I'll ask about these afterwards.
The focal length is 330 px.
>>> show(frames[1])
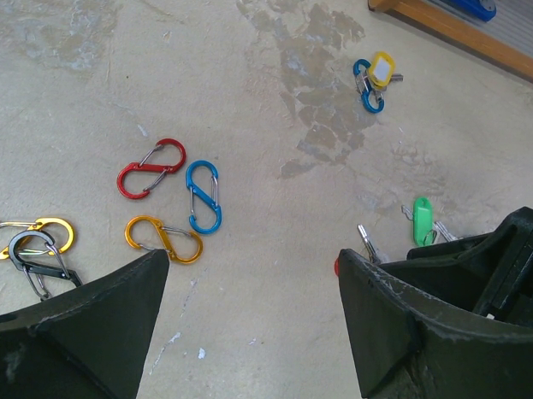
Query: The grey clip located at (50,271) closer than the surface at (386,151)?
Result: yep
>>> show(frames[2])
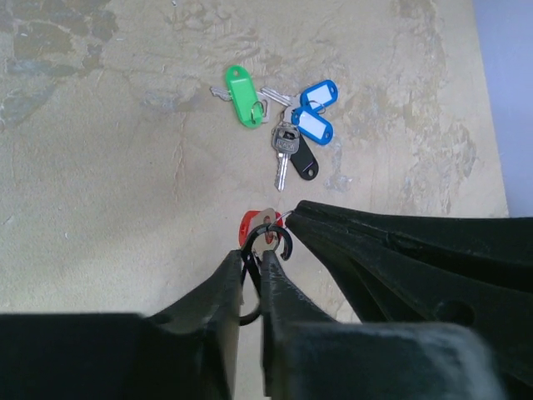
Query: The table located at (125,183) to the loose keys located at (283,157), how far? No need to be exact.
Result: Just about 13 cm.
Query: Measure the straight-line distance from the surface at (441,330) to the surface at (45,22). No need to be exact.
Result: My estimate is 24 cm.
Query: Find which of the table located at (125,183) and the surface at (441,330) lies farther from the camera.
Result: I'd go with the table located at (125,183).
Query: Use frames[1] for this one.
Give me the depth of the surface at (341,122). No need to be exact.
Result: Estimated at 29 cm.
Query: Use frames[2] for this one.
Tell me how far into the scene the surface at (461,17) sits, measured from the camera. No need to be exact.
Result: Its depth is about 44 cm.
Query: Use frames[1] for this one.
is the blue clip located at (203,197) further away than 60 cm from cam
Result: nope
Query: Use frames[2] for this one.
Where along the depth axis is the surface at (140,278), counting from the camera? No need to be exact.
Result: Approximately 21 cm.
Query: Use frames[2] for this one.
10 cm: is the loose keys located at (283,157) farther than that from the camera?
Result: yep
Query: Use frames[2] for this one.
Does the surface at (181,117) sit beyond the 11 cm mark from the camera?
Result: yep
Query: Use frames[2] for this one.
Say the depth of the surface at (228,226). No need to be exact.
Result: 25 cm from the camera.
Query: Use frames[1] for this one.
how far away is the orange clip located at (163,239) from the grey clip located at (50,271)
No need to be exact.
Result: Looks like 7 cm.
